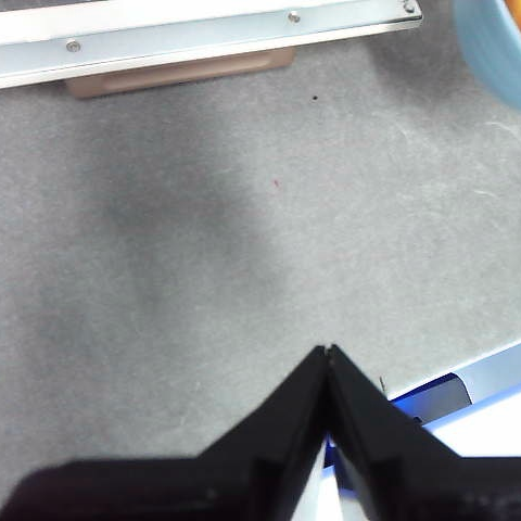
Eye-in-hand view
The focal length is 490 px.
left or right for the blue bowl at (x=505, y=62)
Going by the photo, right.
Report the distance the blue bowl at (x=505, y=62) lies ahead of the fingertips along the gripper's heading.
Roughly 0.157 m.
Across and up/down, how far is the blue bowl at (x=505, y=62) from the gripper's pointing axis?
You'd move 0.091 m to the right and 0.078 m up.
